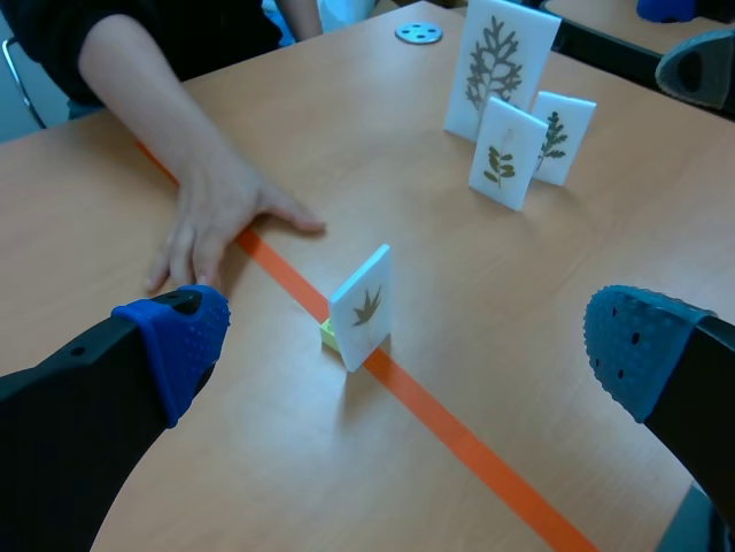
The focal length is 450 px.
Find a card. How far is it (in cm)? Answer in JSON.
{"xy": [511, 137], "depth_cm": 41.8}
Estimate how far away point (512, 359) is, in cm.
35.0
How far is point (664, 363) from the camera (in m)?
0.086
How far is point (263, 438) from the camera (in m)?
0.306
